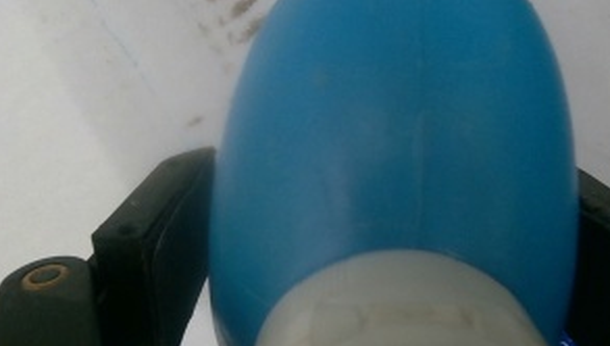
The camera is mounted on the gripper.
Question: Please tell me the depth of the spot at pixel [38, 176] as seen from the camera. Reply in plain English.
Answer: Relative to the camera, the spot at pixel [38, 176] sits at a depth of 0.246 meters.

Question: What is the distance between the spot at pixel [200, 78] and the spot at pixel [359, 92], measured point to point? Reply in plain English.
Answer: Measured in 3D, the distance from the spot at pixel [200, 78] to the spot at pixel [359, 92] is 0.167 meters.

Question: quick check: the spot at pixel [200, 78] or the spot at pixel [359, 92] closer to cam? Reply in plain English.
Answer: Comparing the spot at pixel [200, 78] with the spot at pixel [359, 92], the nearer to the camera is the spot at pixel [359, 92].

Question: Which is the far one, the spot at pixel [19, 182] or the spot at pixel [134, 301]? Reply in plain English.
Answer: Of the spot at pixel [19, 182] and the spot at pixel [134, 301], the one with the larger depth is the spot at pixel [19, 182].

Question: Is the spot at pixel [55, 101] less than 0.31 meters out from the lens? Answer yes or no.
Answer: yes

